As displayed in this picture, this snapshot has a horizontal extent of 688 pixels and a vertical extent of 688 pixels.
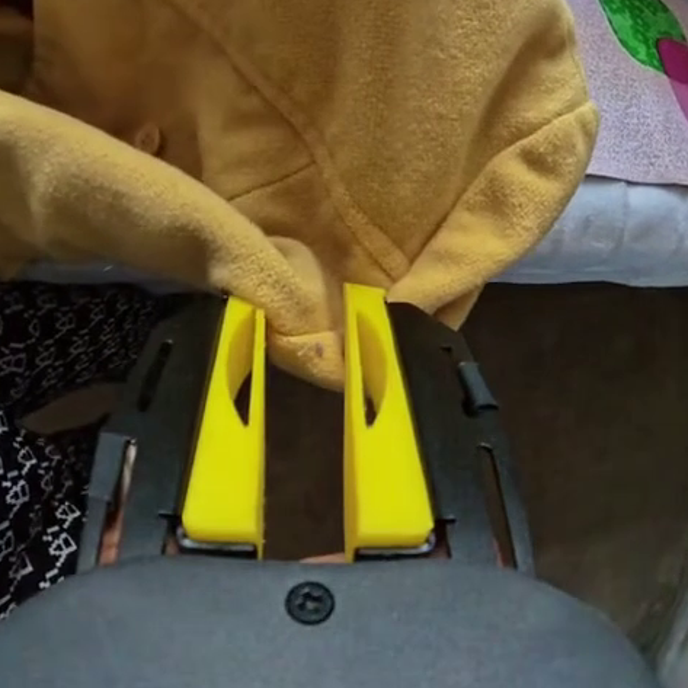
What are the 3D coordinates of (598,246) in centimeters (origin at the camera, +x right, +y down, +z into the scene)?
(22.3, -7.7, 31.2)

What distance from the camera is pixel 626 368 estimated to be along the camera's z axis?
95.7 centimetres

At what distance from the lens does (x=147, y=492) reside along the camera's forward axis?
0.064m

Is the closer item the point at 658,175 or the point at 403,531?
the point at 403,531

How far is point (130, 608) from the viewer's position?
4.5cm

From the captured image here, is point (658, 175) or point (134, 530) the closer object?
point (134, 530)

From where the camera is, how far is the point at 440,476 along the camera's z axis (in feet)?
0.239

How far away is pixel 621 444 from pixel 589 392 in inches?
7.80

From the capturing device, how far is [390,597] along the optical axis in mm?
51

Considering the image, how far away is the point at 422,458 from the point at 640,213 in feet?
1.210

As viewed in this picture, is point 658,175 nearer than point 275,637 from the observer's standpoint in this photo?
No

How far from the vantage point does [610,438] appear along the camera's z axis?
968 mm

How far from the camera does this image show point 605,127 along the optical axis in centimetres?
29.3

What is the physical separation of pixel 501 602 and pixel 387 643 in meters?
0.017

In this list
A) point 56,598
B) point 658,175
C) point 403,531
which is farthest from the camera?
point 658,175

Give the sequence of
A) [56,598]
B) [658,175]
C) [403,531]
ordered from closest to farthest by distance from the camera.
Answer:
[56,598] < [403,531] < [658,175]

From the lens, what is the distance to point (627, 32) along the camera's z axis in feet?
0.944

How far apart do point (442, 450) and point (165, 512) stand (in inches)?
2.01

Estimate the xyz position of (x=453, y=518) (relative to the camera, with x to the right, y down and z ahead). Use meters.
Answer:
(0.019, 0.030, 0.067)

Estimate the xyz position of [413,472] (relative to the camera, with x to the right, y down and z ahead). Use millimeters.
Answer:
(13, 24, 74)

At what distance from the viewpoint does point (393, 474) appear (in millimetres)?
73

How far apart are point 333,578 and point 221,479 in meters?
0.027

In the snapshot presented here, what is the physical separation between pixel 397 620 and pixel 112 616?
1.50 inches
